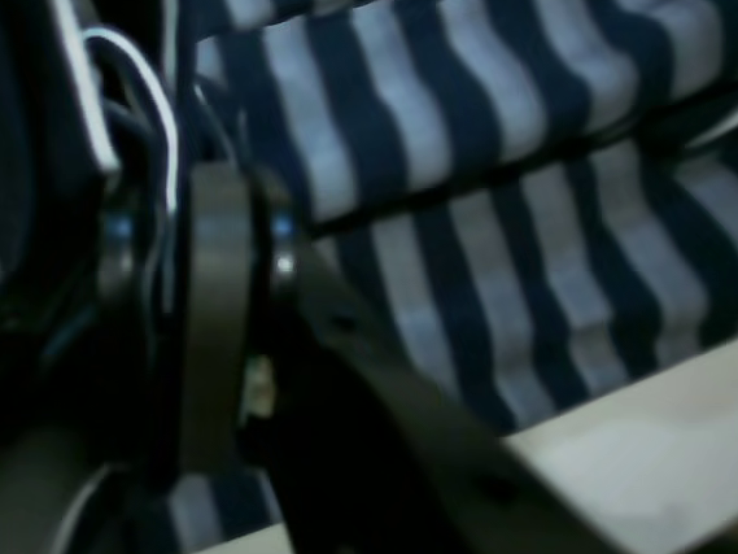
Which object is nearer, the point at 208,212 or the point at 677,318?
the point at 208,212

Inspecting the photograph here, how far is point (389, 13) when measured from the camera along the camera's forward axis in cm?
22.1

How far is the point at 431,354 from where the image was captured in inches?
8.69

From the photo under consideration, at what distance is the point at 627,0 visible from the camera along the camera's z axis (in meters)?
0.240

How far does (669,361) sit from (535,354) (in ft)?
0.178

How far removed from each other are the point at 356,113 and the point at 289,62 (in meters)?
0.025

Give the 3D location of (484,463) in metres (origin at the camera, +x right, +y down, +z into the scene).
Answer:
(0.010, 0.017, 0.071)

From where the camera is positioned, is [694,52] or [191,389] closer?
[191,389]

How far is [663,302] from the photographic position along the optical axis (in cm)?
24.6

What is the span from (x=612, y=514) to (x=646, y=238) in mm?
93

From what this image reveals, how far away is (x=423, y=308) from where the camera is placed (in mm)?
221

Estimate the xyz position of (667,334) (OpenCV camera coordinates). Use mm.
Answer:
(91, 18, 254)

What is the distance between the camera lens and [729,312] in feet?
0.843

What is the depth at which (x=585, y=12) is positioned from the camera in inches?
9.29

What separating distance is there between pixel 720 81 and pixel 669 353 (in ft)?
0.288

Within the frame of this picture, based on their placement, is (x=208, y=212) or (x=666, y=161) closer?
(x=208, y=212)

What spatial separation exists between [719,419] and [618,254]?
8.1 cm

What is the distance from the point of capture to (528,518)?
2.60 inches

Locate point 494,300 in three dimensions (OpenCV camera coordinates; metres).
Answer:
(0.035, 0.007, 0.227)

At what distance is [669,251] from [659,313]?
0.020 m

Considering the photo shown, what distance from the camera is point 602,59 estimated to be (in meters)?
0.230
